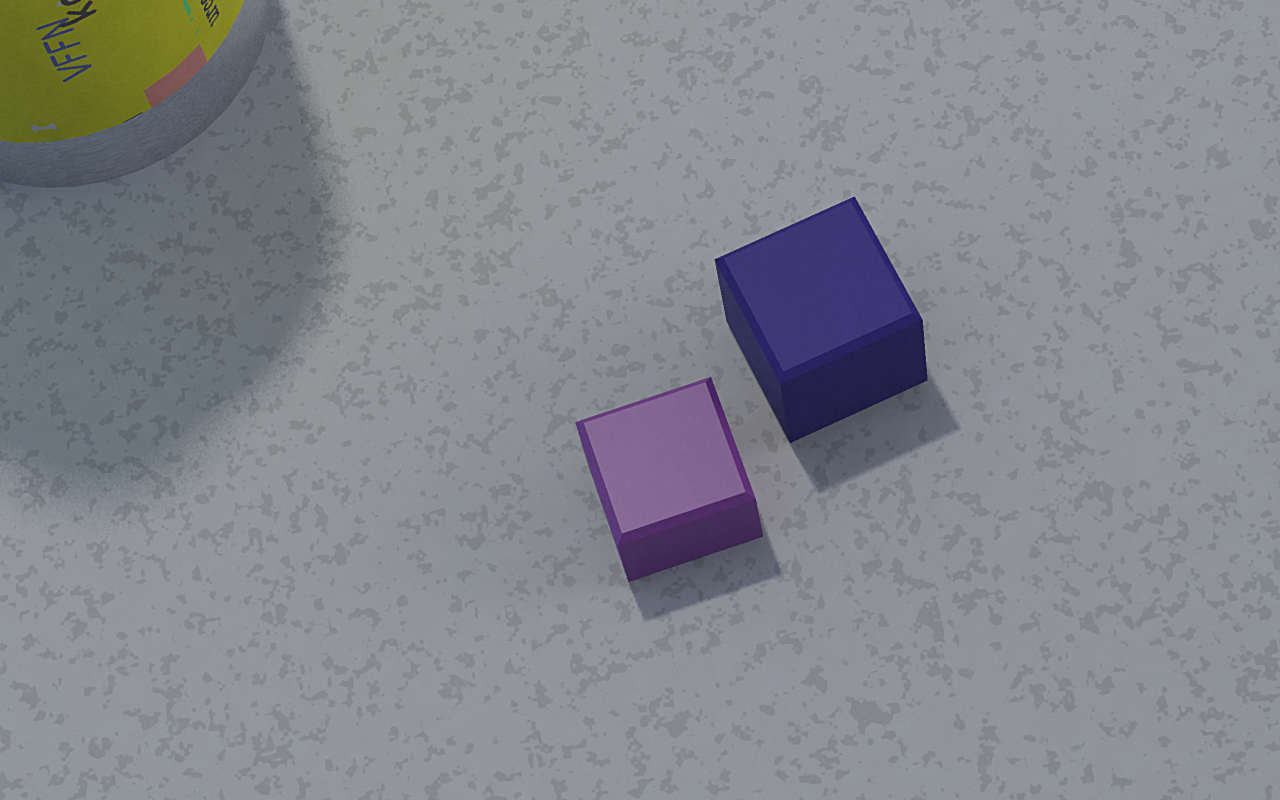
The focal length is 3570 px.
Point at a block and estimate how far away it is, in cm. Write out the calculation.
Position in the image: (670, 479)
Edges: (643, 399), (697, 558)
Size in pixels = sqrt((697 - 643)**2 + (558 - 399)**2) = 168 px
Actual size ~ 2.5 cm
Depth = focal length * actual size / size in pixels = 3570 * 2.5 / 168 = 53.1 cm
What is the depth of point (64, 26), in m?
0.536
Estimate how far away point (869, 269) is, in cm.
52.9
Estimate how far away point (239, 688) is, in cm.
53.7
